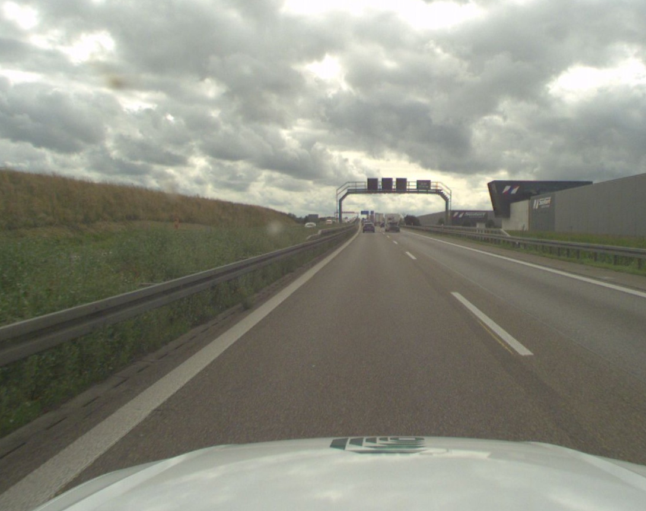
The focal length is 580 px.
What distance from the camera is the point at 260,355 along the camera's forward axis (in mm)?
6922

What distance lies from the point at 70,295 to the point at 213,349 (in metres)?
2.02

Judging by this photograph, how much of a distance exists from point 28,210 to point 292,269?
31.5 metres

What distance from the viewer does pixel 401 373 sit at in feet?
19.5

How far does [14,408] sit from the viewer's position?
16.0 feet

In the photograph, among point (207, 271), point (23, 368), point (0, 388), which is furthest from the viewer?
point (207, 271)

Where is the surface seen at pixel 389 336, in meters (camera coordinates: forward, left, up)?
(7.84, -0.94, -1.08)

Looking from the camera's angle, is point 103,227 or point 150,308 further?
point 103,227

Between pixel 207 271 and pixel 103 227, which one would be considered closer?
pixel 207 271

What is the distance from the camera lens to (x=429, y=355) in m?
6.68

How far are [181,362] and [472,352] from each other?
337 cm

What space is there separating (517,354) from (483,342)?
67 centimetres

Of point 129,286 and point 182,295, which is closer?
point 129,286

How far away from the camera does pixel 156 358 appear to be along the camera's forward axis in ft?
23.3

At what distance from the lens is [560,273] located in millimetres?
16801

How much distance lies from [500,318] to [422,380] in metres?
3.73

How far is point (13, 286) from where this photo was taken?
6944mm

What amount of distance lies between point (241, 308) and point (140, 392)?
223 inches

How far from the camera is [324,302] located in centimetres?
1148

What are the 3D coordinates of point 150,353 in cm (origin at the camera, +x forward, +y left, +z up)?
(730, 205, -116)

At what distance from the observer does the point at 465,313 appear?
9703 millimetres

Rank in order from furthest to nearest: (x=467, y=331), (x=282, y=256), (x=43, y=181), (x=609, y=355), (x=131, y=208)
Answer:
(x=131, y=208)
(x=43, y=181)
(x=282, y=256)
(x=467, y=331)
(x=609, y=355)

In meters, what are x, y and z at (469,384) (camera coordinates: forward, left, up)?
(5.44, -1.42, -1.20)
